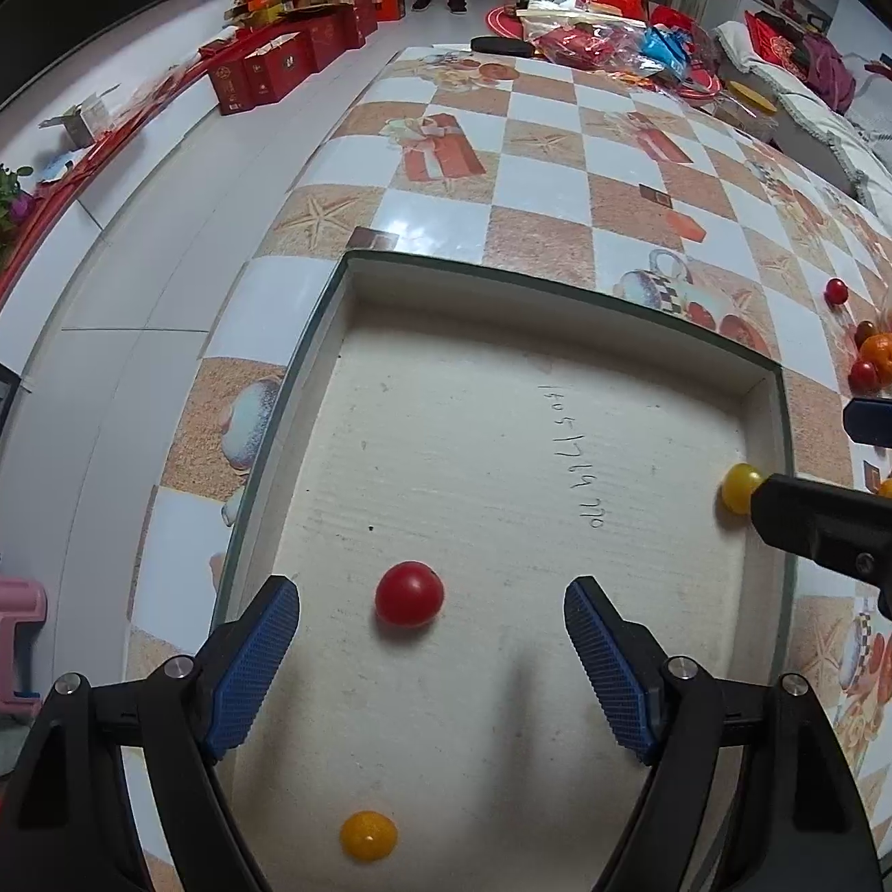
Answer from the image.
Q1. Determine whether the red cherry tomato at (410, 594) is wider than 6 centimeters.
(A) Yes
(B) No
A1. (B) No

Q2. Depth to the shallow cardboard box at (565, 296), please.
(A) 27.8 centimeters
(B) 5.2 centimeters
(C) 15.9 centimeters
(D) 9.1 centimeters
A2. (C) 15.9 centimeters

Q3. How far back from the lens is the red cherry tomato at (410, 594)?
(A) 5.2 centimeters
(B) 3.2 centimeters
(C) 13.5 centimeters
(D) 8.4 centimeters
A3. (C) 13.5 centimeters

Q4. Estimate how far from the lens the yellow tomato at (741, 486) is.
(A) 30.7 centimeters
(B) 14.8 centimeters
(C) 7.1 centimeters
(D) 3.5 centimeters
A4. (B) 14.8 centimeters

